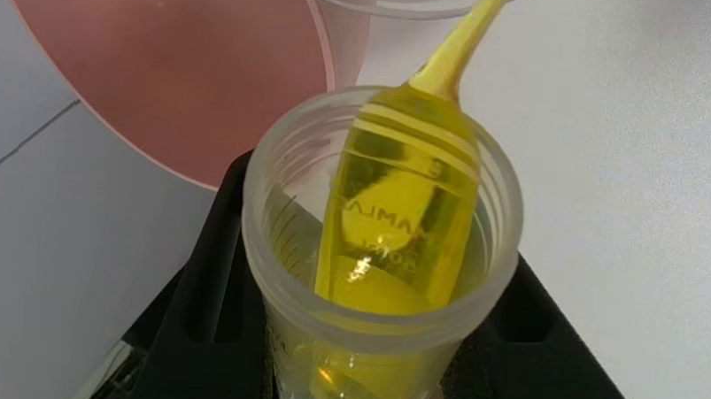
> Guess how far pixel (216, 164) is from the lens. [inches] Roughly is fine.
Looks like 9 inches.
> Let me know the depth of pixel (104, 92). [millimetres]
Roughly 241 millimetres.
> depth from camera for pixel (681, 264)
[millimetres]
Looks like 251 millimetres.
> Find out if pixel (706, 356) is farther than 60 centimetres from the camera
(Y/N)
N.
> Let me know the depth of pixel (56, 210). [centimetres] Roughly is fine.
Its depth is about 42 centimetres.
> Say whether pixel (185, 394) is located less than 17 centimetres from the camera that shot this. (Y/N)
Y.
